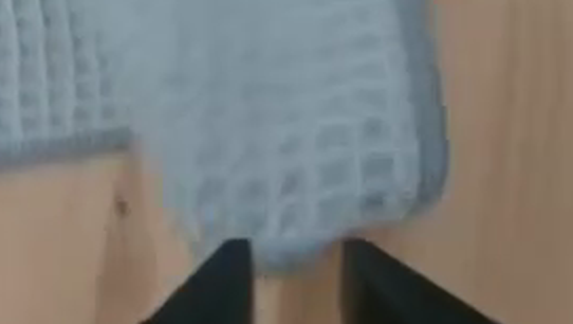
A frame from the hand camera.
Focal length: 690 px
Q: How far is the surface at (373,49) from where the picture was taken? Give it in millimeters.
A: 154 mm
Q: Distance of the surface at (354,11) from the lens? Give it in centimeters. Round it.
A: 15 cm
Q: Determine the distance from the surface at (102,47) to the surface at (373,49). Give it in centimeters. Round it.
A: 7 cm
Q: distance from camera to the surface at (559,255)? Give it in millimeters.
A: 179 mm
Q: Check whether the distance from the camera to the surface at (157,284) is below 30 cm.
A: Yes
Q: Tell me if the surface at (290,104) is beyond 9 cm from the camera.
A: Yes
